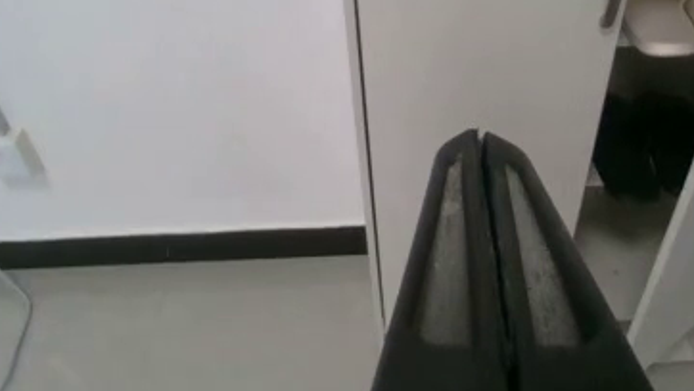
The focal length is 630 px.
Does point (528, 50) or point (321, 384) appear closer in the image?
point (528, 50)

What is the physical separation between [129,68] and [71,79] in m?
0.090

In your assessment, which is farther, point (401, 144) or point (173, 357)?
point (173, 357)

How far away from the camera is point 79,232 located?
1.200 meters

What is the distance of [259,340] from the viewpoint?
1.107 metres

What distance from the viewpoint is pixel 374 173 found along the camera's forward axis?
0.690m

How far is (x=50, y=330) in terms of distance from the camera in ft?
3.819

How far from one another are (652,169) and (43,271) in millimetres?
1085

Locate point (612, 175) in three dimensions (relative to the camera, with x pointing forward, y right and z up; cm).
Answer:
(78.9, 34.7, 2.6)

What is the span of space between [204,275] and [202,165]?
234 mm

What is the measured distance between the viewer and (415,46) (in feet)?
1.912

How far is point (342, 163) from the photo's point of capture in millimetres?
1071

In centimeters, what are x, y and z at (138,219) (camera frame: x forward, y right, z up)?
(117.4, -36.3, -4.1)

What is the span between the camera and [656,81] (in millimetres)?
921

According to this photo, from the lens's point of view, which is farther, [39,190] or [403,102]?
[39,190]

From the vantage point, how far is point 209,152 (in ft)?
3.488

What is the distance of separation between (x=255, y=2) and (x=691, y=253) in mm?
642

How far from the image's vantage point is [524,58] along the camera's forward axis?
0.593 meters

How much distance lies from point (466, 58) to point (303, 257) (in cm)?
70.2

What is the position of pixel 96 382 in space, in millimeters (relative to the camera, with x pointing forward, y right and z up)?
(1086, -400, -302)

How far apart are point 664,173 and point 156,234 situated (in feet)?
2.834
